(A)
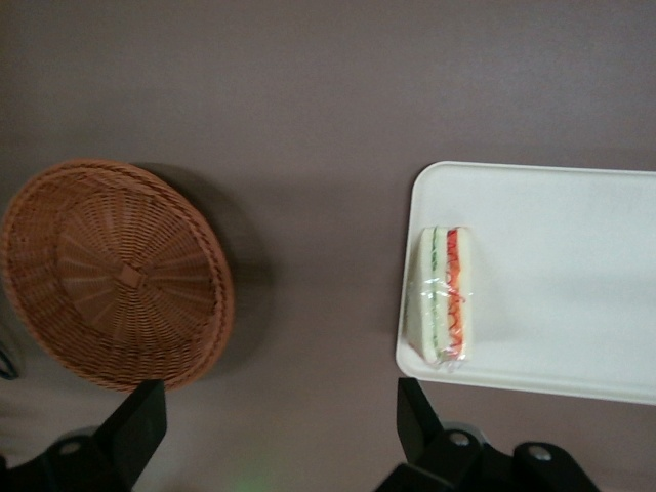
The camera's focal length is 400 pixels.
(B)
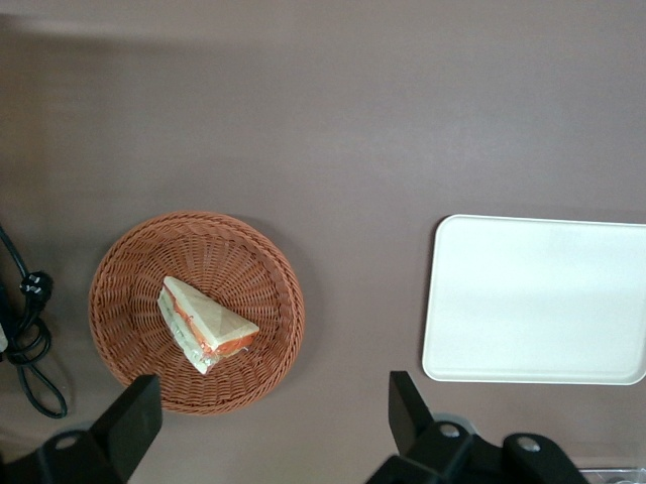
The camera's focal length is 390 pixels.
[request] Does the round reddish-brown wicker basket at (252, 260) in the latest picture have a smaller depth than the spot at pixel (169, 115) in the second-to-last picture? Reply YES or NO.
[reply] NO
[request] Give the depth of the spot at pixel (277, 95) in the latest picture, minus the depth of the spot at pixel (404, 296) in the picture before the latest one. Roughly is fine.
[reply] 75 mm
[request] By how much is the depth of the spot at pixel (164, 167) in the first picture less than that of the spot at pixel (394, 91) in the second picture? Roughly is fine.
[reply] 84 mm
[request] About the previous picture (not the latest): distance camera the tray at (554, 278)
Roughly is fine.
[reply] 443 mm
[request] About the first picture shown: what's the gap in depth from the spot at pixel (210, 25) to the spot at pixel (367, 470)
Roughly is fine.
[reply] 148 mm
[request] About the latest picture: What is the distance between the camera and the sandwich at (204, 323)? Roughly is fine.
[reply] 484 mm
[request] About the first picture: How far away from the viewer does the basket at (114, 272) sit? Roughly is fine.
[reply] 499 mm
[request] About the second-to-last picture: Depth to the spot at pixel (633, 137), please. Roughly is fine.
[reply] 393 mm
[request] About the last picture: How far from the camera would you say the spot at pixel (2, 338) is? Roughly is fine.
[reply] 491 mm
